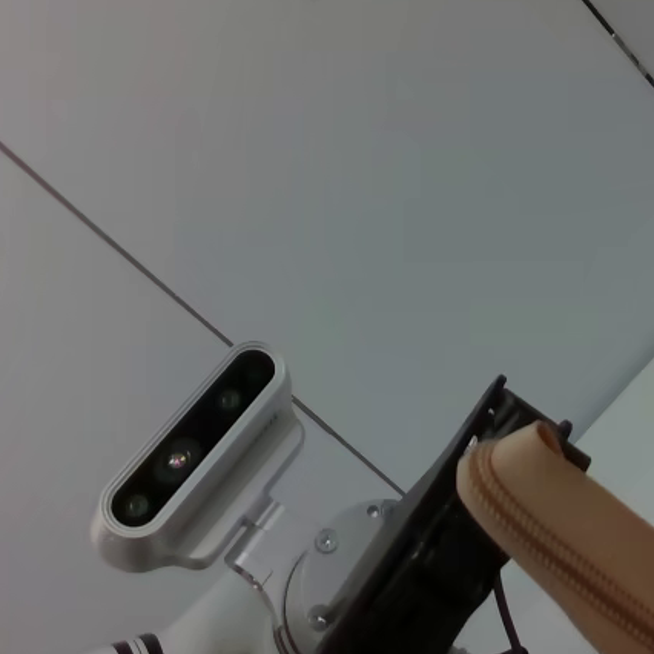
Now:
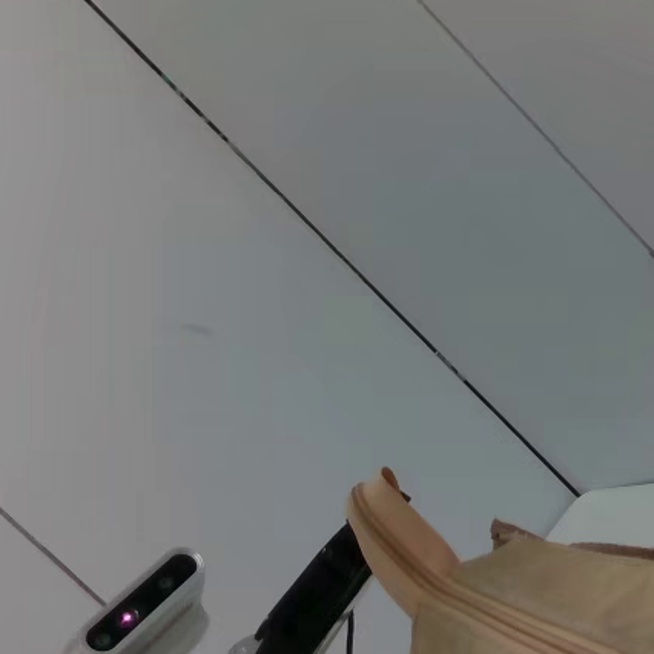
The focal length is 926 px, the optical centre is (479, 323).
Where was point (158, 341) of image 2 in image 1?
[260, 9]
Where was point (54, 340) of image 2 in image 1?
[129, 2]
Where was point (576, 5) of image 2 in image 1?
out of view
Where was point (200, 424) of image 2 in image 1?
[316, 122]
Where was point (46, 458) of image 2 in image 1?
[135, 157]
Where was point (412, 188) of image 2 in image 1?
out of view
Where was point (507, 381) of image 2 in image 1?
out of view
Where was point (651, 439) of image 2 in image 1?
out of view
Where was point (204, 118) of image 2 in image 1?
out of view
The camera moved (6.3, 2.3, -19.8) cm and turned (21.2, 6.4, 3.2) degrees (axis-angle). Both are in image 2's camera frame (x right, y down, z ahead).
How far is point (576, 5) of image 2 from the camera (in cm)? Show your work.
In image 1: out of view, so can't triangulate
Estimated depth ≈ 55.3 cm
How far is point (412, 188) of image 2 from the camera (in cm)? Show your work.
In image 1: out of view, so can't triangulate
Estimated depth ≈ 81.2 cm
